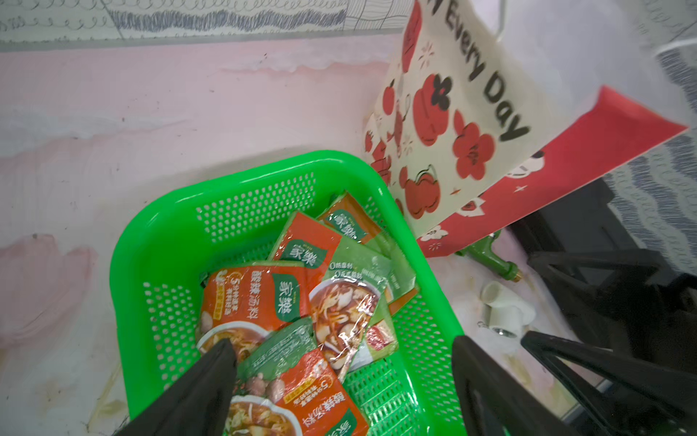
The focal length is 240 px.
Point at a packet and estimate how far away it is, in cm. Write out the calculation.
Position in the image: (255, 295)
Edges: (201, 312), (309, 312)
Size in the image = 309 - 201 = 108 px
Actual size ~ 10.7 cm
Depth = focal length * actual size / size in the image = 240 * 10.7 / 108 = 23.8 cm
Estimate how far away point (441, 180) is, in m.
0.215
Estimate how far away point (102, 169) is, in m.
0.316
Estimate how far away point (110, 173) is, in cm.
31.6
